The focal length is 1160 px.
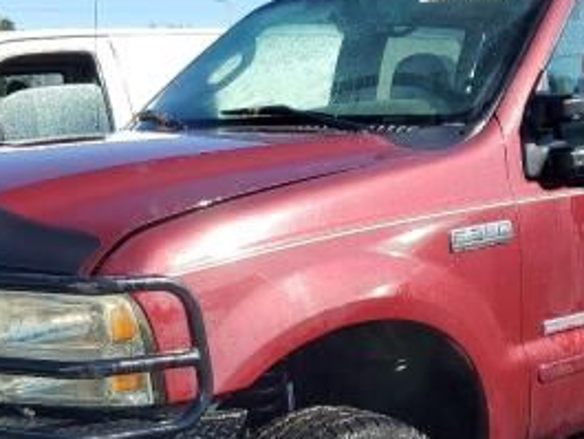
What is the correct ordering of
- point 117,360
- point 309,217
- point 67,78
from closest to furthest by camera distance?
1. point 117,360
2. point 309,217
3. point 67,78

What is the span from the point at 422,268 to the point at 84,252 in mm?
881

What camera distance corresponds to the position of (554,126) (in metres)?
3.27

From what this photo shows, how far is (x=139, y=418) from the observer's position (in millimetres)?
2374

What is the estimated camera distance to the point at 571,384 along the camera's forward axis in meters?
3.34

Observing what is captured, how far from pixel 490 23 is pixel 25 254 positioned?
168 centimetres

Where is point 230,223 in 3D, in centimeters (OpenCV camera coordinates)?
(-13, 1, 255)

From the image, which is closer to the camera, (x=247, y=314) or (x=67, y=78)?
(x=247, y=314)

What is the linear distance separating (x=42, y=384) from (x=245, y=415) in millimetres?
443

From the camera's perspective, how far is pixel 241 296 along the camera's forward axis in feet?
8.28

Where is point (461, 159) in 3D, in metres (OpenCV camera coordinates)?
(0.44, -0.15, 3.05)

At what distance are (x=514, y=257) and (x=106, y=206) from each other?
1.15 metres

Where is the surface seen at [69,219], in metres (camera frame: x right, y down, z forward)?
(-0.48, 0.00, 2.52)

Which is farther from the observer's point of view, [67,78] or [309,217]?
[67,78]

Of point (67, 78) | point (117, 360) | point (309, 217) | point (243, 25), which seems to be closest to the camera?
point (117, 360)

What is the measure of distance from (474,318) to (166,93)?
1645mm

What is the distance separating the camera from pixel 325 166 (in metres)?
2.90

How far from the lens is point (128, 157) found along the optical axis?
297 centimetres

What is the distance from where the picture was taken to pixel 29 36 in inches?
263

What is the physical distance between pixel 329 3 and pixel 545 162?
47.8 inches

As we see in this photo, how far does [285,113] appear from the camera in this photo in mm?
3542

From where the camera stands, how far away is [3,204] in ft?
8.54
